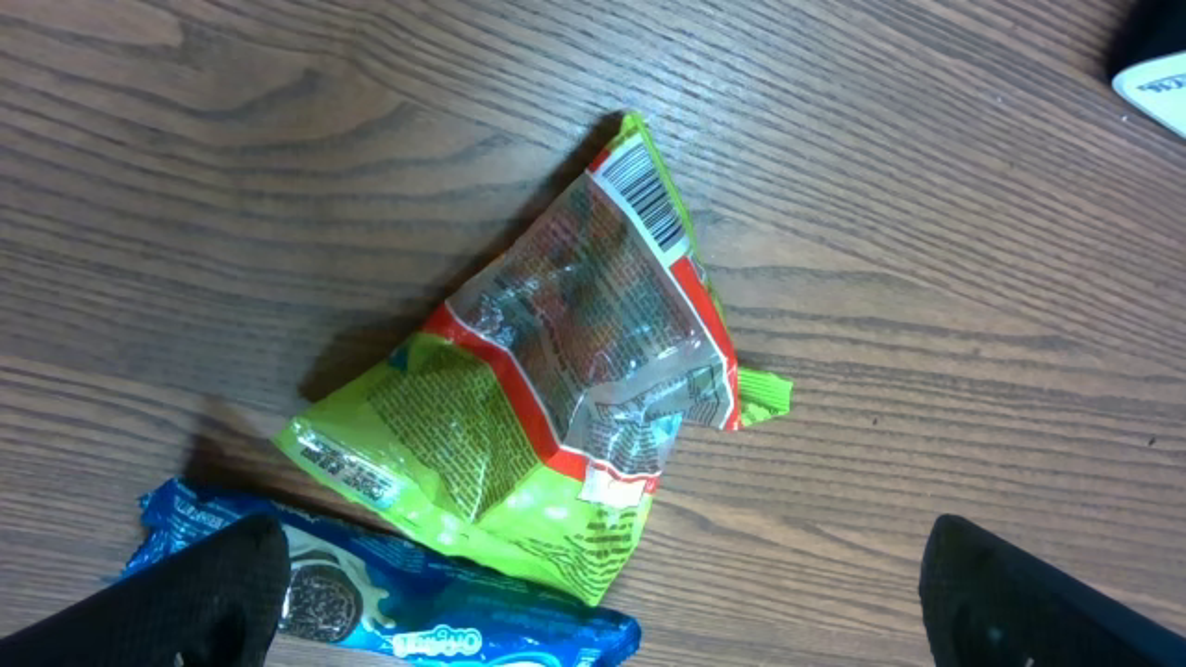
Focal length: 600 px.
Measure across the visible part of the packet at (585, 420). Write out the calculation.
Physical size ≈ 10.9 cm
Edge pixels: (464, 286), (653, 495)
Size in pixels = √((653 − 464)² + (495 − 286)²) = 282 px
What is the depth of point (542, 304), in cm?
19.6
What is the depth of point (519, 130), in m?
0.20
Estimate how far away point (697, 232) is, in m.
0.23
